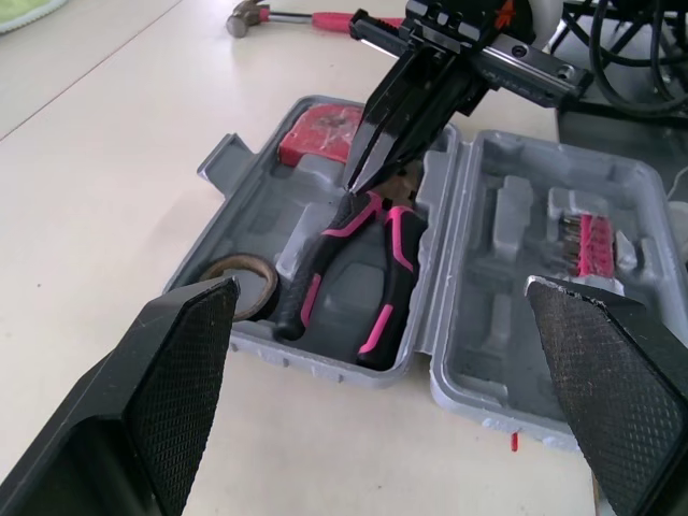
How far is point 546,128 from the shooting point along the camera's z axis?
33.4cm

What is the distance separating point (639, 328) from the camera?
70 millimetres

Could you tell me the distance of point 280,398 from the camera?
0.190 m

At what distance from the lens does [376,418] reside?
186 mm

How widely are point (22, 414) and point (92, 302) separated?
0.192 feet

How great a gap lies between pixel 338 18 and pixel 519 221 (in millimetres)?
298

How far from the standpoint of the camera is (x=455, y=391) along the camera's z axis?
17.2cm

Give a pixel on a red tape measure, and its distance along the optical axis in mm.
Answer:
(324, 131), 285 mm

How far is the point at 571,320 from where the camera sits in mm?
85

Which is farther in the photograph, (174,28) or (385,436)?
(174,28)

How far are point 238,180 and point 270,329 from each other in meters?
0.101

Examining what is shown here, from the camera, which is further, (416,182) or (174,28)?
(174,28)

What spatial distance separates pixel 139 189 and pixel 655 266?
309 millimetres

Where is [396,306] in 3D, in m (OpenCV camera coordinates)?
(0.024, 0.024, 0.204)

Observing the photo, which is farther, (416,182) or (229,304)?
(416,182)

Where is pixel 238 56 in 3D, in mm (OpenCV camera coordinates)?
(-98, -183, 386)

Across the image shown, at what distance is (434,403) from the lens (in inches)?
7.52

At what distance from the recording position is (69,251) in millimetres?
240

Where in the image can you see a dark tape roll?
(242, 282)
